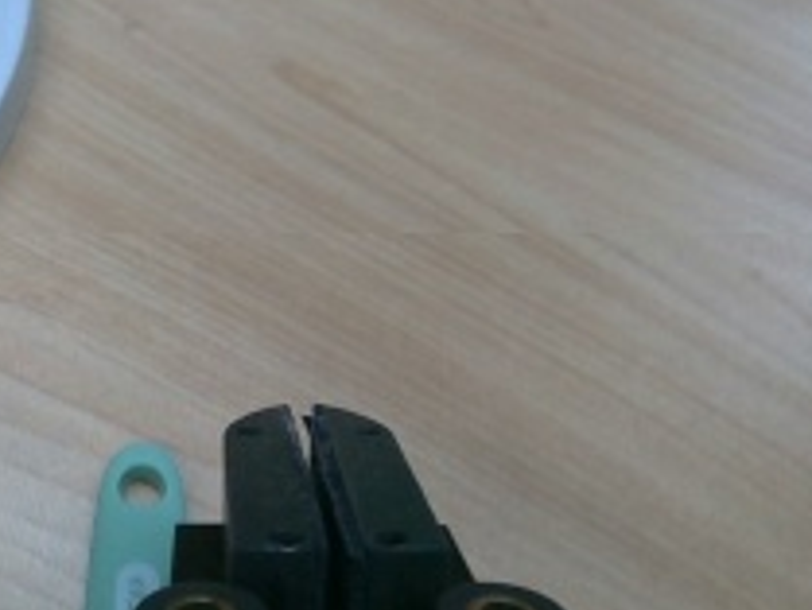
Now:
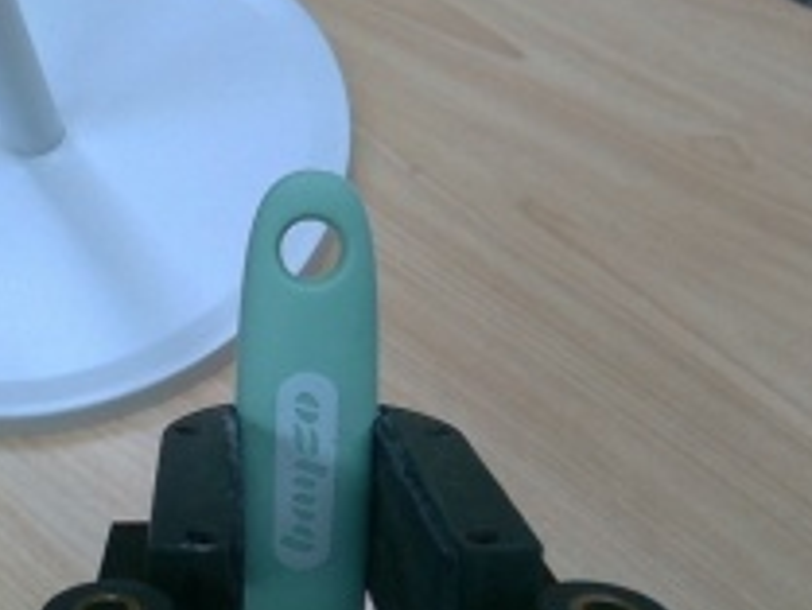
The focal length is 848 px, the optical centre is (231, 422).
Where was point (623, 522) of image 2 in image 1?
[481, 458]
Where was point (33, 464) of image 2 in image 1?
out of view
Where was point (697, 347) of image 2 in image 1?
[534, 217]
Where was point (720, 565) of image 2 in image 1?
[612, 499]
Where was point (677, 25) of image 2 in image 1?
out of view
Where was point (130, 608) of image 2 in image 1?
on the gripper
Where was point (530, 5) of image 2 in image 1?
out of view
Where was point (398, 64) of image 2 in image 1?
out of view
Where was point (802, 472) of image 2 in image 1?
[684, 362]
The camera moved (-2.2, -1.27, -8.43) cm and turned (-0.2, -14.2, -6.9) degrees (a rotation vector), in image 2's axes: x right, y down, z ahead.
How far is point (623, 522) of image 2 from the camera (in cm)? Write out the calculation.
In image 1: (481, 458)
Lens distortion: small
With the camera's turn undone = (481, 458) rotated by (0.2, 14.2, 6.9) degrees = (725, 506)
Parallax in x = 725 − 623 = 102 px
Pixels from centre = 725 − 231 = 494 px
Depth = (focal length × move right − pixels from centre × move ahead) / parallax = (848 × (-2.2) − 494 × (-8.43)) / 102 = (-1865.6 − (-4164.42)) / 102 = 2298.82 / 102 = 22.5 cm
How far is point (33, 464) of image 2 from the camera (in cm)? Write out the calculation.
In image 1: out of view, so can't triangulate
Estimated depth ≈ 24.9 cm
